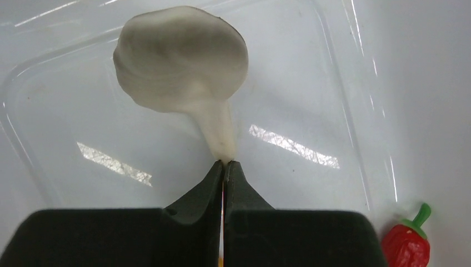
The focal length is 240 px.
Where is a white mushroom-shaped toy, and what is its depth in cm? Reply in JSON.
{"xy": [183, 61], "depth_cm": 11.7}
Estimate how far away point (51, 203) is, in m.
0.144
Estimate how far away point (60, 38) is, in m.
0.130
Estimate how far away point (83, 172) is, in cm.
14.4
